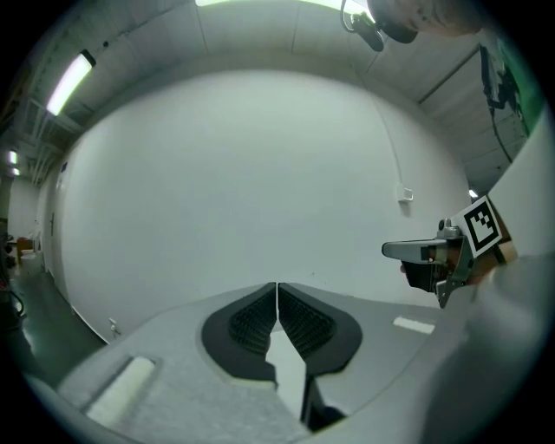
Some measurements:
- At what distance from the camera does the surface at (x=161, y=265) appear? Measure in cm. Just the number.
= 43.3
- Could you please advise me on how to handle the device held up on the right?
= Hold it firmly by its body and avoid knocking or covering the patterned tag.
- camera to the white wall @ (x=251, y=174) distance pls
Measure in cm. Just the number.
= 49.8
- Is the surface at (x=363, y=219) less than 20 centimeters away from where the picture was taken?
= Nope.
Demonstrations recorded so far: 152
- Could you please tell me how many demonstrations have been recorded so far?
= 152 demonstrations
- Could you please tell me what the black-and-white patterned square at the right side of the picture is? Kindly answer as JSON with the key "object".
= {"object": "fiducial marker"}
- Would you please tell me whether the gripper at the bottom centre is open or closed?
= The gripper looks closed, with its fingertips together.
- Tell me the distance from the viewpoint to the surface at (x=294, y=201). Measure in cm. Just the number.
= 50.0
